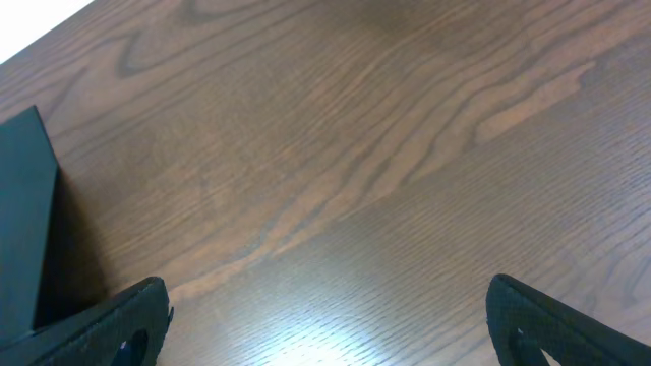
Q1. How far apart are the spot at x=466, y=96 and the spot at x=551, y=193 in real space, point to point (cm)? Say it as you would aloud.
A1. Eleven centimetres

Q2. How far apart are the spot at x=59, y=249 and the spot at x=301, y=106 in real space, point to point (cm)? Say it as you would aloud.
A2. Thirty-one centimetres

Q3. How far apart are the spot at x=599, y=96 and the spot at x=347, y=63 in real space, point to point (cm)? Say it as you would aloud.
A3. Twenty-three centimetres

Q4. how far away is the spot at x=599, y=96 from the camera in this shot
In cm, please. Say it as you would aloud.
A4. Twenty-nine centimetres

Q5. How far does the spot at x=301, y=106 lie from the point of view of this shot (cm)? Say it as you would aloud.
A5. Thirty-three centimetres

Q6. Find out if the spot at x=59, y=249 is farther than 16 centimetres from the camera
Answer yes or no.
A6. Yes

